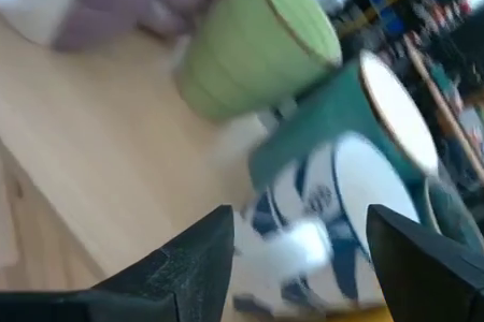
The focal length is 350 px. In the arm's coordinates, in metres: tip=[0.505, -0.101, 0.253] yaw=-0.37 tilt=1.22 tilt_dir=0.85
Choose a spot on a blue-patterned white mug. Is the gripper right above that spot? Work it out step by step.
Blue-patterned white mug: pixel (303, 273)
Where the gripper would land: (136, 304)
Offset right in the image ≈ 0.042 m
Offset up in the image ≈ 0.006 m
Image right, in the arm's axes = (cos(yaw), sin(yaw)) = (cos(-0.37), sin(-0.37)) = (0.932, -0.362)
Image up, in the arm's axes = (-sin(yaw), cos(yaw)) = (0.362, 0.932)
Move = offset right × image right + offset up × image up = 0.042 × (0.932, -0.362) + 0.006 × (0.362, 0.932) = (0.041, -0.010) m
New position = tip + move = (0.505, -0.101) + (0.041, -0.010) = (0.546, -0.111) m
Distance to move = √(0.041² + (-0.010)²) = 0.042 m
Lined up (within 0.02 m)? 0.042 ≥ 0.02, so no
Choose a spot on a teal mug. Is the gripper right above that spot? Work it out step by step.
Teal mug: pixel (361, 102)
Where the gripper would land: (136, 304)
Offset right in the image ≈ 0.061 m
Offset up in the image ≈ 0.106 m
Image right, in the arm's axes = (cos(yaw), sin(yaw)) = (cos(-0.37), sin(-0.37)) = (0.932, -0.362)
Image up, in the arm's axes = (-sin(yaw), cos(yaw)) = (0.362, 0.932)
Move = offset right × image right + offset up × image up = 0.061 × (0.932, -0.362) + 0.106 × (0.362, 0.932) = (0.095, 0.077) m
New position = tip + move = (0.505, -0.101) + (0.095, 0.077) = (0.600, -0.024) m
Distance to move = √(0.095² + 0.077²) = 0.122 m
Lined up (within 0.02 m)? 0.122 ≥ 0.02, so no
